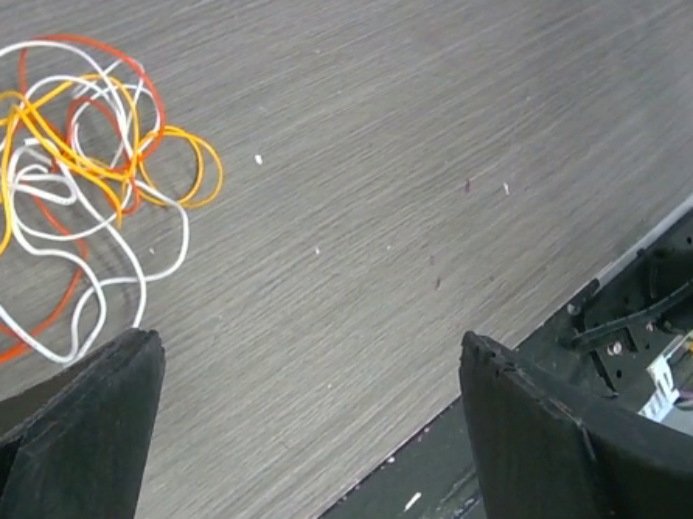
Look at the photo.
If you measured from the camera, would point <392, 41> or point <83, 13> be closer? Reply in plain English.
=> That's point <83, 13>.
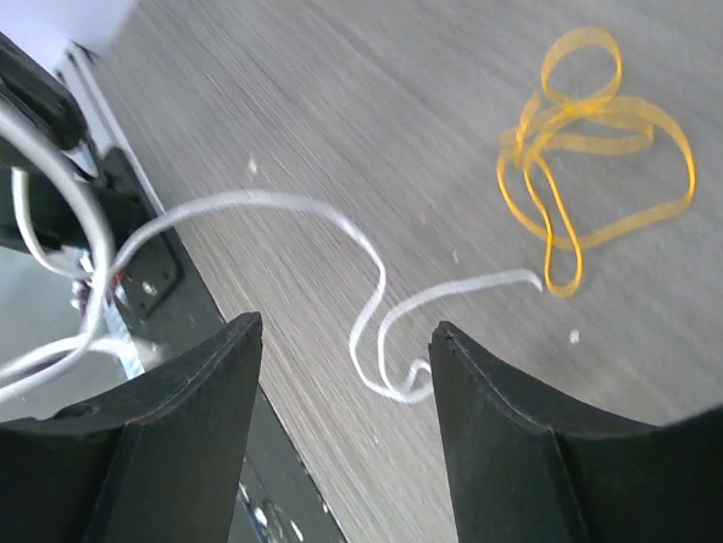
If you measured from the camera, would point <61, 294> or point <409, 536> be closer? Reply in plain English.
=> That's point <409, 536>.
